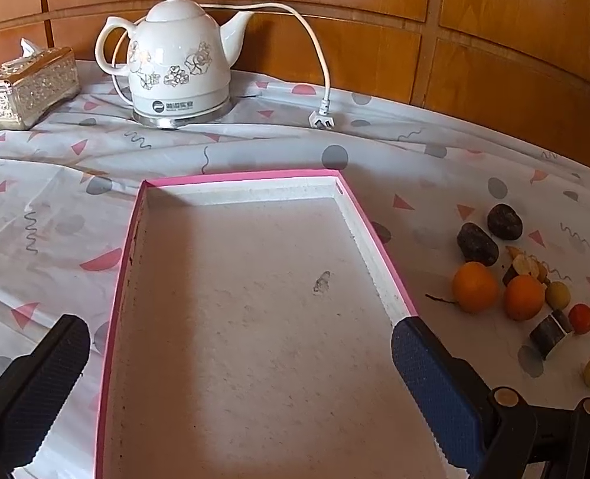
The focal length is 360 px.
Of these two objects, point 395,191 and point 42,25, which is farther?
point 42,25

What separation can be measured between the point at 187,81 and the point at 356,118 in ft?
0.829

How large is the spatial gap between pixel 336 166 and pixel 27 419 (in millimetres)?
384

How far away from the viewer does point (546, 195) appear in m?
0.411

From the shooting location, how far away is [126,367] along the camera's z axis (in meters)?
0.201

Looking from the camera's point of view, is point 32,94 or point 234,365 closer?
point 234,365

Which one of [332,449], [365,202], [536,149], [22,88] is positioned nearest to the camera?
[332,449]

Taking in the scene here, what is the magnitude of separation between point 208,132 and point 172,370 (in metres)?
0.322

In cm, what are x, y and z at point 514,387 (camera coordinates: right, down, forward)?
(16.8, 11.2, 22.0)

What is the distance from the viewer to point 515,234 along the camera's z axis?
345mm

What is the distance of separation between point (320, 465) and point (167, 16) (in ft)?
1.648

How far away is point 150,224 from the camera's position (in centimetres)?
30.3

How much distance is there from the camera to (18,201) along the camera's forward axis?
0.314 meters

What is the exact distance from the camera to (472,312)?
0.870 ft

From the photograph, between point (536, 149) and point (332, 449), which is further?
point (536, 149)

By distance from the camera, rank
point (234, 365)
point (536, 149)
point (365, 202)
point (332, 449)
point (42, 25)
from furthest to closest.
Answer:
point (42, 25) → point (536, 149) → point (365, 202) → point (234, 365) → point (332, 449)

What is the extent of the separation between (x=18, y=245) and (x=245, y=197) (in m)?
0.227

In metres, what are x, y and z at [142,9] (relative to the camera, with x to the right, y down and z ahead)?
(-0.264, -0.417, 0.517)

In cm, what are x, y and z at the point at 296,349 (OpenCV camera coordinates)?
(0.3, 7.2, 23.1)

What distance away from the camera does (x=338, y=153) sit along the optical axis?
404 mm

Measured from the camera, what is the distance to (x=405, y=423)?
0.645 ft

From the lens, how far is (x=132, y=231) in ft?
0.867

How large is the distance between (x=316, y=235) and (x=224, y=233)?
79 mm
